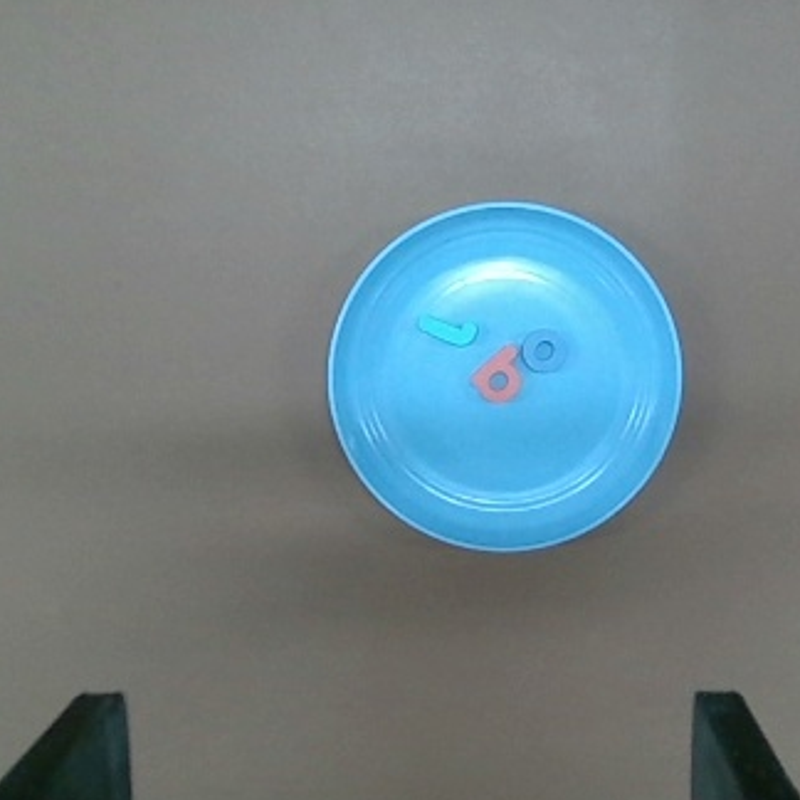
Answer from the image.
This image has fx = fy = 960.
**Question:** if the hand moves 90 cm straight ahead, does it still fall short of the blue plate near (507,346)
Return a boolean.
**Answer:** false

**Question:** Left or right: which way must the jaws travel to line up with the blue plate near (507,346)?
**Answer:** right

